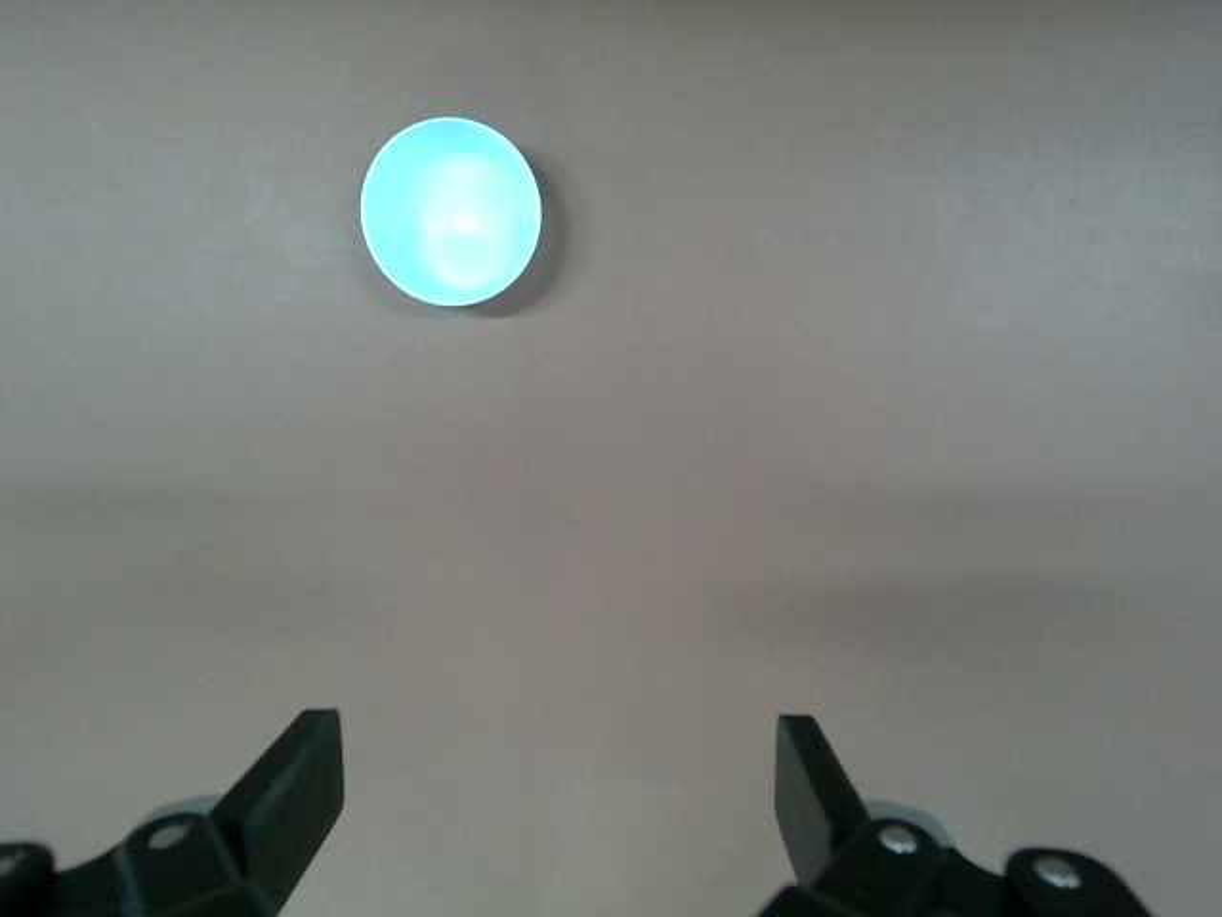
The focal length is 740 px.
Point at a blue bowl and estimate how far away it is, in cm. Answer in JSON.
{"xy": [451, 209], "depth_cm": 52.1}
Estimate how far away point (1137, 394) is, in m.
0.53
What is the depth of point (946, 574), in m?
0.55
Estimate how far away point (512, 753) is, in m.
0.58
